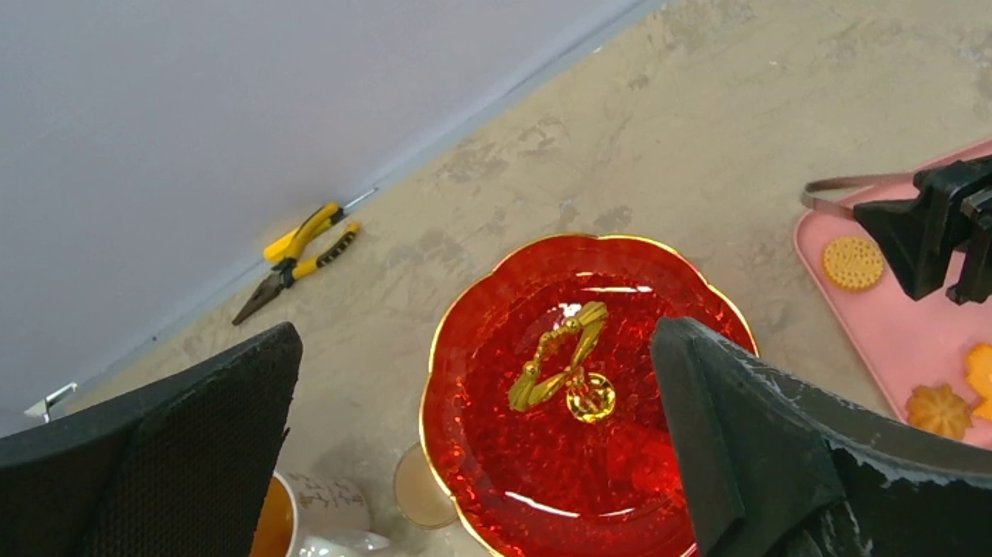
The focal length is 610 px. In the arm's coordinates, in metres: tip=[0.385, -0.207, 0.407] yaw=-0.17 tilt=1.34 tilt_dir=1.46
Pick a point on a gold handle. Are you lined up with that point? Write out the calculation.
Gold handle: pixel (590, 391)
Spot straight below the gripper: (581, 440)
Gap right in the image: about 0.005 m
Gap up in the image: about 0.022 m
Image right, in the arm's axes = (cos(yaw), sin(yaw)) = (cos(-0.17), sin(-0.17)) = (0.986, -0.169)
Image up, in the arm's axes = (-sin(yaw), cos(yaw)) = (0.169, 0.986)
Move = gap right * image right + gap up * image up = 0.005 * (0.986, -0.169) + 0.022 * (0.169, 0.986) = (0.009, 0.021) m
Goal = tip + move = (0.385, -0.207) + (0.009, 0.021) = (0.394, -0.186) m
Length of the move = sqrt(0.009^2 + 0.021^2) = 0.023 m
Lined up (within 0.02 m)? 0.023 >= 0.02, so no
